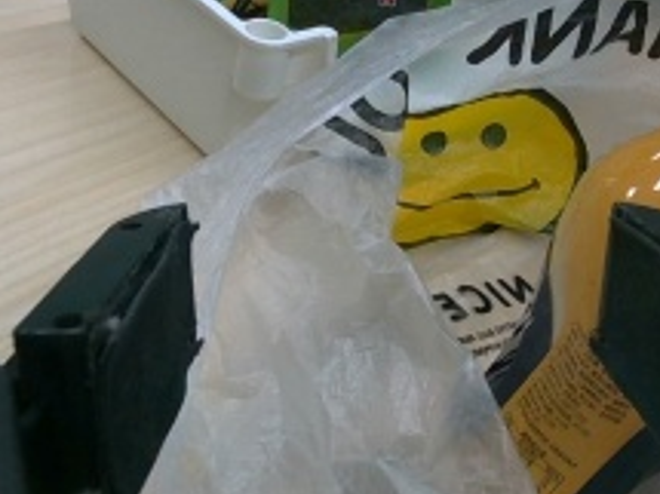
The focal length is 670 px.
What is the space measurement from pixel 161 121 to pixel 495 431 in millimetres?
224

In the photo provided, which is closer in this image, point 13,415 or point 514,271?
point 13,415

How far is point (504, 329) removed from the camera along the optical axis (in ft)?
0.880

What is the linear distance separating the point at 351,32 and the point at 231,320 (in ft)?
0.748

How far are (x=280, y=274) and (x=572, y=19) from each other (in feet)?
0.491

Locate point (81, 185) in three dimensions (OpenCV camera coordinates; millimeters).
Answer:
(-103, -26, 279)

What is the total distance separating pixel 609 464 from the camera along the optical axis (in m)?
0.148

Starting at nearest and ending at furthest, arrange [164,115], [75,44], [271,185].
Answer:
1. [271,185]
2. [164,115]
3. [75,44]

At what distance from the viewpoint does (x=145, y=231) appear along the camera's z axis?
0.297ft

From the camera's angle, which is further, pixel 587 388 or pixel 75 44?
pixel 75 44

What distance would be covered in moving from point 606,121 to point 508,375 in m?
0.157

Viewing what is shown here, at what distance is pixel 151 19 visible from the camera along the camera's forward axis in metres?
0.283

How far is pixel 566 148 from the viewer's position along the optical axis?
290 millimetres

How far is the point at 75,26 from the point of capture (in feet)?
1.156

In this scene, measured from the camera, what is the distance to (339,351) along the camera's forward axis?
18.9cm

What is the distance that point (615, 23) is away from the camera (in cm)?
24.8

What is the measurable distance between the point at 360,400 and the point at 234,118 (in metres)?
0.134

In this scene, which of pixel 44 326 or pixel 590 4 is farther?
pixel 590 4

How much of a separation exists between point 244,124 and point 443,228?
0.099 meters

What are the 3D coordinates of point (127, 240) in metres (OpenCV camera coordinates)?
(-0.026, -0.001, 0.087)

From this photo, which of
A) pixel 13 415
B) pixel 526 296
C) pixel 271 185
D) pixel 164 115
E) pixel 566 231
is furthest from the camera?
pixel 164 115

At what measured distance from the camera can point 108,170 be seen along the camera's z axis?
289 mm

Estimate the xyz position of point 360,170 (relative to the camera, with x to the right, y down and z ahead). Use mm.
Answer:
(10, -25, 212)
